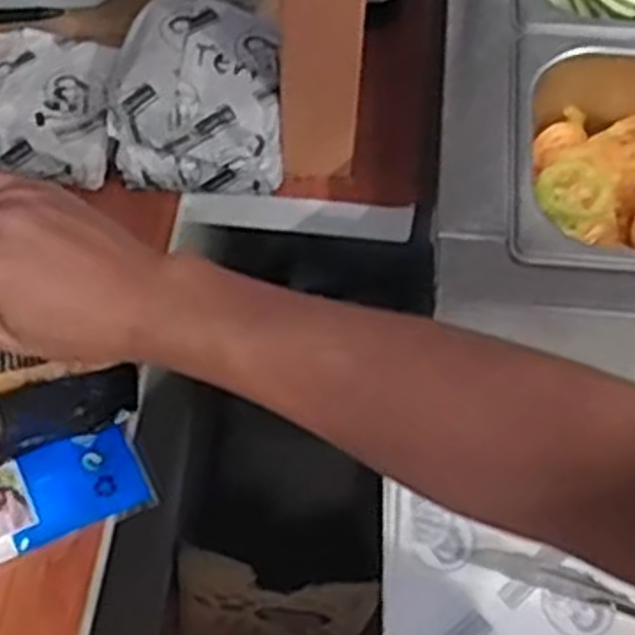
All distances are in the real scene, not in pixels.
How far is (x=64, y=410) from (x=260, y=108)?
8.93 inches

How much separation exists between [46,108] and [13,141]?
0.111 ft

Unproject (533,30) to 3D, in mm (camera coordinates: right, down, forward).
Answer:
(136, -180, 635)

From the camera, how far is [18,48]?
705 mm

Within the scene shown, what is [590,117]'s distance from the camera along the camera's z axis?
688 millimetres

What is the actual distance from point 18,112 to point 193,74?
126 millimetres

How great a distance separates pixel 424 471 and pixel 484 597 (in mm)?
212

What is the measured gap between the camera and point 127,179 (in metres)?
0.68

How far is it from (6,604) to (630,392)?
341 millimetres

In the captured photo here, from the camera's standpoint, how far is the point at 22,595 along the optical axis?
0.54m

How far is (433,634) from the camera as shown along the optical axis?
599 mm

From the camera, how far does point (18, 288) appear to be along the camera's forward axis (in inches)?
17.19

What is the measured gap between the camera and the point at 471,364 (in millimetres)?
400

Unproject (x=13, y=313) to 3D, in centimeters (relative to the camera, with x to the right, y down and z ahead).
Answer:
(-13.5, -0.2, 44.7)

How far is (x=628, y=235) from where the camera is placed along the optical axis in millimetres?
648

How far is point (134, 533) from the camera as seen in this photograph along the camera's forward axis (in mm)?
948

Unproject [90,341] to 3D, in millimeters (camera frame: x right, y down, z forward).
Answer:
(-101, 11, 452)
